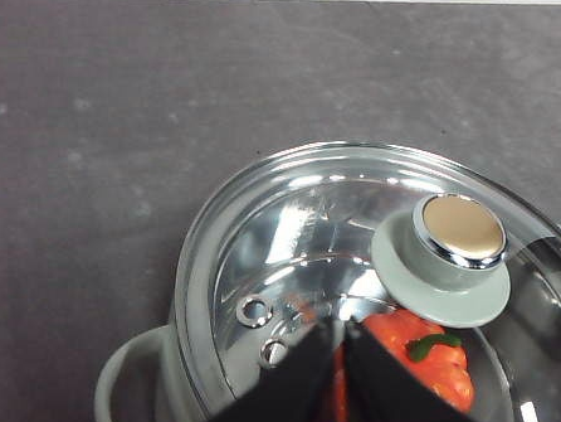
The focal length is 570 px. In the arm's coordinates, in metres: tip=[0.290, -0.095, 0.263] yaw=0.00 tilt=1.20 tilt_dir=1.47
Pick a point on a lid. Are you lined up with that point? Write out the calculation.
Lid: pixel (277, 252)
Spot straight below the gripper: below the picture
Error right in the picture ≈ -0.006 m
Error up in the picture ≈ 0.148 m
Picture right, in the arm's axes = (cos(yaw), sin(yaw)) = (cos(0.00), sin(0.00)) = (1.000, 0.000)
Picture up, in the arm's axes = (-sin(yaw), cos(yaw)) = (0.000, 1.000)
Move = error right × picture right + error up × picture up = -0.006 × (1.000, 0.000) + 0.148 × (0.000, 1.000) = (-0.006, 0.148) m
Goal = tip + move = (0.290, -0.095) + (-0.006, 0.148) = (0.284, 0.053) m
Length of the move = √((-0.006)² + 0.148²) = 0.148 m
Lined up (within 0.02 m)? 0.148 ≥ 0.02, so no
